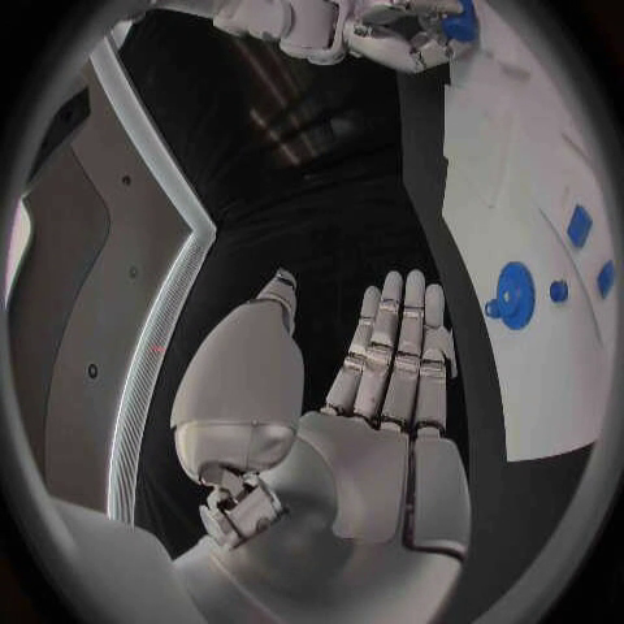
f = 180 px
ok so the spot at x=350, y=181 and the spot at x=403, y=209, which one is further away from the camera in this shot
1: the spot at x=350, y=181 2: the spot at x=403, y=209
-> 1
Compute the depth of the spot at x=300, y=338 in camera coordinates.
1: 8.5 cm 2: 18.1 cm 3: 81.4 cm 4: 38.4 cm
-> 3
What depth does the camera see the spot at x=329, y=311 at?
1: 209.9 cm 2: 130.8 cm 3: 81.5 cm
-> 3
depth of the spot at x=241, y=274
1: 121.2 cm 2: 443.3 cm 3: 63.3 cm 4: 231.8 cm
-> 1
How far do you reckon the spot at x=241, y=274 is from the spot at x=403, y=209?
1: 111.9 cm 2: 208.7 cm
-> 1
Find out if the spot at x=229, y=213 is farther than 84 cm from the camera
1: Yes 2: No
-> 1
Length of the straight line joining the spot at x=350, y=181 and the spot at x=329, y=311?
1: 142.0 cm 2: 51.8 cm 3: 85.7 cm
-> 3
